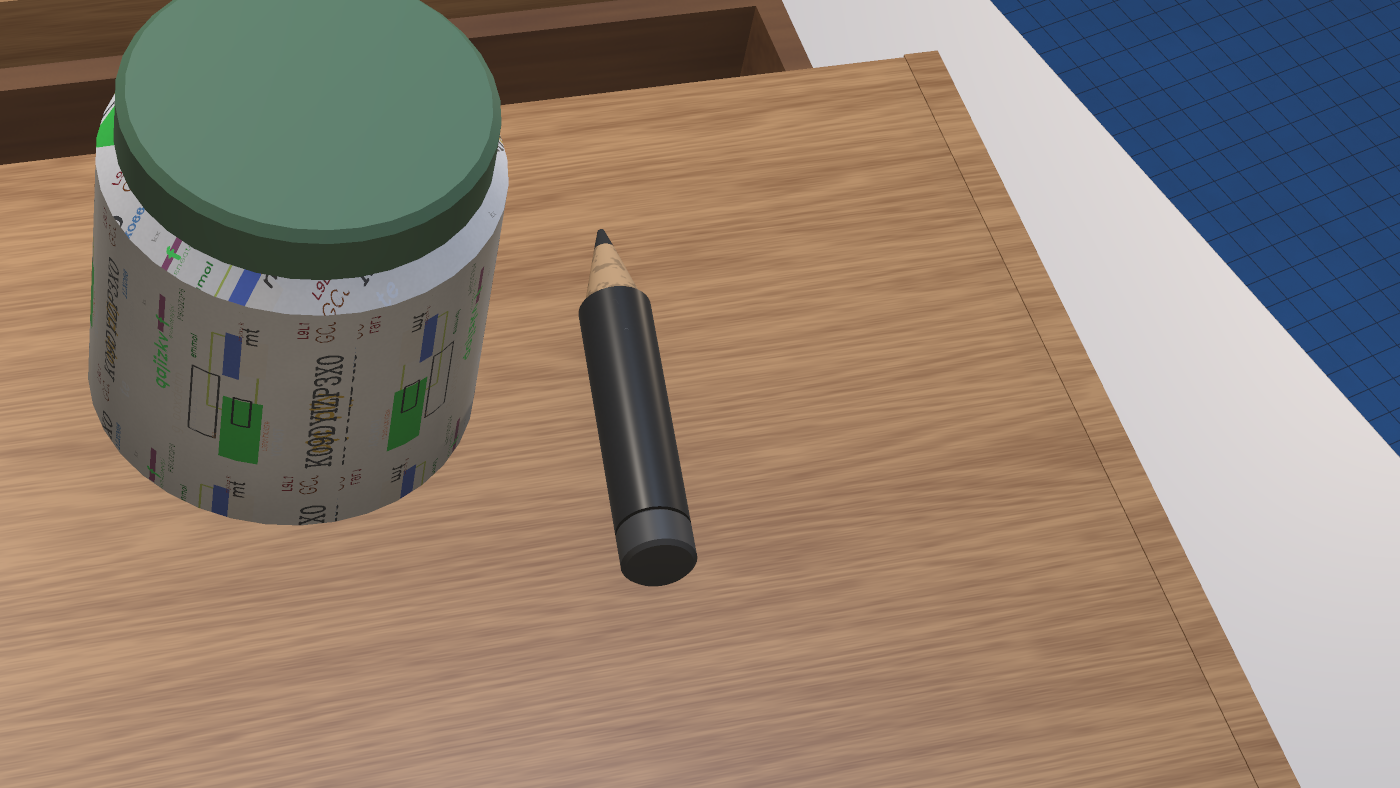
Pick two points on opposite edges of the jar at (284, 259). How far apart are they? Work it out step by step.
True size: about 8.6 cm
Endpoints: (92, 253), (494, 267)
Apparent size = sqrt((494 - 92)^2 + (267 - 253)^2) = 402 px
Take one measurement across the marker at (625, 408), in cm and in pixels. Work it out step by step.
True size: about 1.7 cm
Endpoints: (595, 413), (668, 401)
Apparent size = sqrt((668 - 595)^2 + (413 - 401)^2) = 74 px
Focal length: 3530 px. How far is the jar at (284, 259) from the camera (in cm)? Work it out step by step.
Depth = focal length * true size / apparent size = 3530 * 8.6 / 402 = 75.5 cm
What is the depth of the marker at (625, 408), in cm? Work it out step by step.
Depth = focal length * true size / apparent size = 3530 * 1.7 / 74 = 81.1 cm
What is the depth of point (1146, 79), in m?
2.483
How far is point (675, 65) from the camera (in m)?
0.983
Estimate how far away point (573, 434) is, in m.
0.817
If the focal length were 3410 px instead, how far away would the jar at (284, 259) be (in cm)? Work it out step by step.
Depth = focal length * true size / apparent size = 3410 * 8.6 / 402 = 73.0 cm
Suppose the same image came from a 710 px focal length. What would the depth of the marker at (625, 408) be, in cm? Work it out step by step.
Depth = focal length * true size / apparent size = 710 * 1.7 / 74 = 16.3 cm
